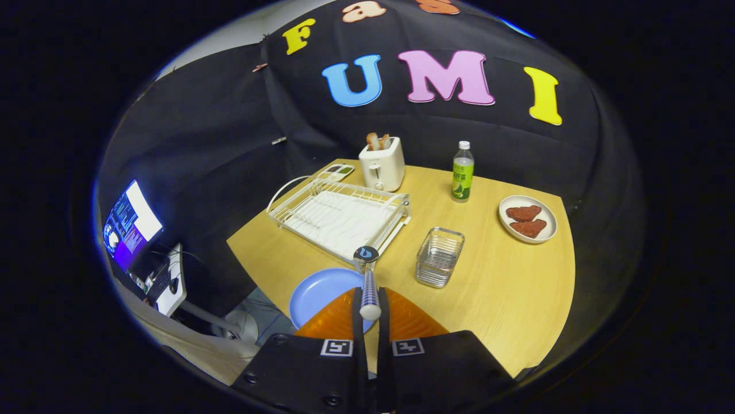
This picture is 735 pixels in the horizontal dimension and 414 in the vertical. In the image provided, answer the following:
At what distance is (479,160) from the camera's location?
2.121 ft

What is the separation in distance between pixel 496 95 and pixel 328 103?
29.34 inches

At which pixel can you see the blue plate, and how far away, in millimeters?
(318, 293), 368 millimeters

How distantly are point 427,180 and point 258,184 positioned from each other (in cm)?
92.6

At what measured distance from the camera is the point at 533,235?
35.9cm

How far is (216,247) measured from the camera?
0.81 m

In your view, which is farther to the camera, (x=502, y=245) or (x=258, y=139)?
(x=258, y=139)

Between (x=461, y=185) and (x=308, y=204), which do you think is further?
(x=308, y=204)

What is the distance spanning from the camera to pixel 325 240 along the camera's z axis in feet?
1.65

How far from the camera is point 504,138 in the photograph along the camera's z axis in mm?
524

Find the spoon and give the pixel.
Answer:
(367, 276)

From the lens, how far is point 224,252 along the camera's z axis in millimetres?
855

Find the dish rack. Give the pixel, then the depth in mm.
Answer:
(339, 216), 572 mm

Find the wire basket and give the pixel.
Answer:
[439,257]

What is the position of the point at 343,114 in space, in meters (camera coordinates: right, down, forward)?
(-0.141, -0.546, 0.768)

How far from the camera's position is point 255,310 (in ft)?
3.11

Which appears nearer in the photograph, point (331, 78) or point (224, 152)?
point (331, 78)

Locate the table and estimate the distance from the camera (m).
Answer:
[505,287], 0.295 m

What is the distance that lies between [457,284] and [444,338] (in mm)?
320

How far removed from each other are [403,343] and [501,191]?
652 mm

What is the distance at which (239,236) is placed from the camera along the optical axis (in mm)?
578

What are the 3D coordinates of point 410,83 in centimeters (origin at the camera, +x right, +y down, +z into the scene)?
(14.1, -56.8, 53.1)
